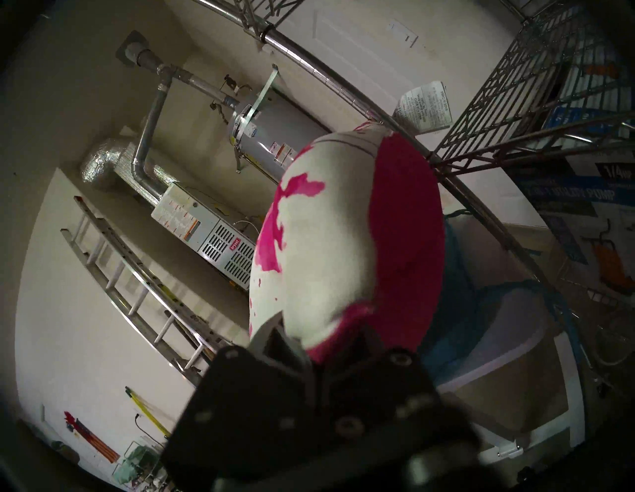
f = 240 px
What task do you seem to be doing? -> Picking up or moving a soft item
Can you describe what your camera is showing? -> A gripper is at a pink and off-white soft item in a utility room or garage with a ladder, a water heater, a furnace-like unit and wire shelving.
the depth at the aluminium ladder at (137, 303)? Roughly is fine. -> 1.7m
Let me check the distance from pixel (208, 180) to pixel (93, 232). Roughly is fine. -> 1.2m
Estimate how far from the lens the furnace at (206, 237) is. Roughly is fine. -> 1.9m
how far is the aluminium ladder at (137, 303) from pixel (544, 152) in real life
Roughly is fine. -> 2.3m
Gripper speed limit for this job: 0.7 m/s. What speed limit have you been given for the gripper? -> 0.7 m/s
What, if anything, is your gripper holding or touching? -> It appears to be gripping a soft pink and off-white item.
